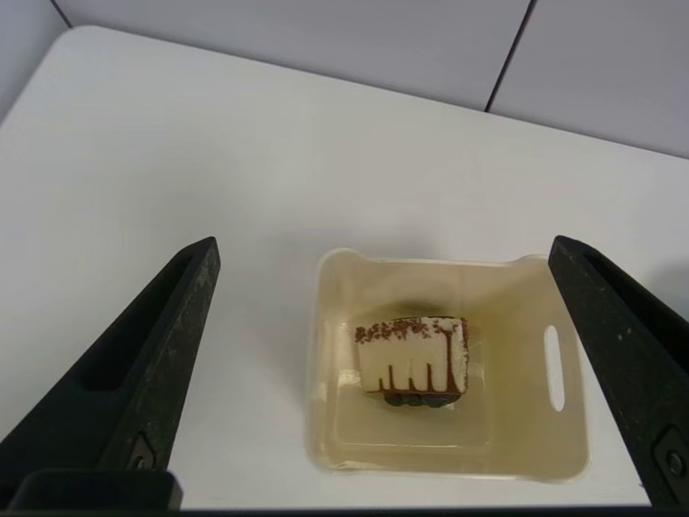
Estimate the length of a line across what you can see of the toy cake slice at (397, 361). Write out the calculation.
Actual size ≈ 6.7 cm
Edges: (355, 361), (468, 361)
Size in the image = 468 - 355 = 113 px
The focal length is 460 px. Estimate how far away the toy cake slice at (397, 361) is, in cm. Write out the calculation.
Depth = focal length · actual size / size in the image = 460 · 6.7 / 113 = 27.3 cm
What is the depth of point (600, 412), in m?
0.313
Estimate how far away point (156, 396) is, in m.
0.082
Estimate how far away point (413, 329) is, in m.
0.276
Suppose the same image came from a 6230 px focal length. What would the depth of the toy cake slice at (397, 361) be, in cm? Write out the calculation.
Depth = focal length · actual size / size in the image = 6230 · 6.7 / 113 = 369.4 cm
